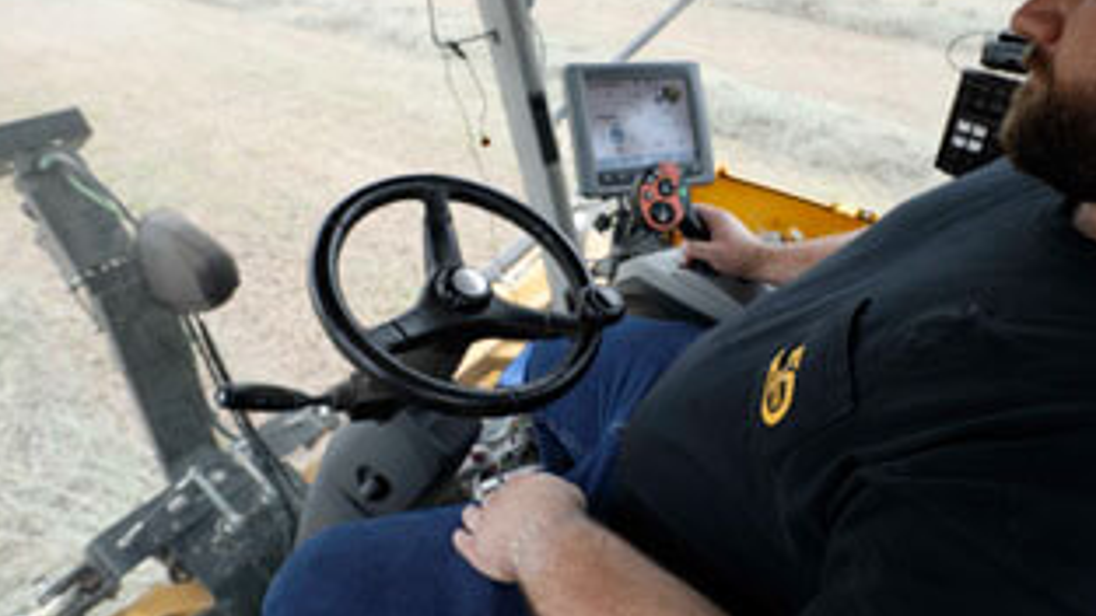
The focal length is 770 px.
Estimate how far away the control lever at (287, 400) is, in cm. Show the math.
Endpoints: (216, 393), (397, 403)
Real span ≈ 28.6 cm
Span in pixels = sqrt((397 - 216)^2 + (403 - 393)^2) = 181 px
Depth = focal length * real span / span in pixels = 770 * 28.6 / 181 = 121.7 cm
